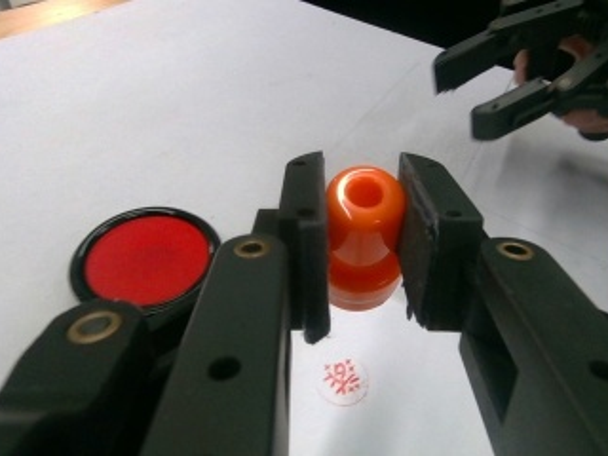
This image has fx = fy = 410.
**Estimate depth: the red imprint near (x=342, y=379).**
0.181 m.

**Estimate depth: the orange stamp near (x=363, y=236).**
0.099 m.

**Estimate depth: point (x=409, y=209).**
0.097 m.

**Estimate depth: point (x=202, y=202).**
0.249 m.

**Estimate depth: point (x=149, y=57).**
0.366 m.

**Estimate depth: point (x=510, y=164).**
0.310 m.

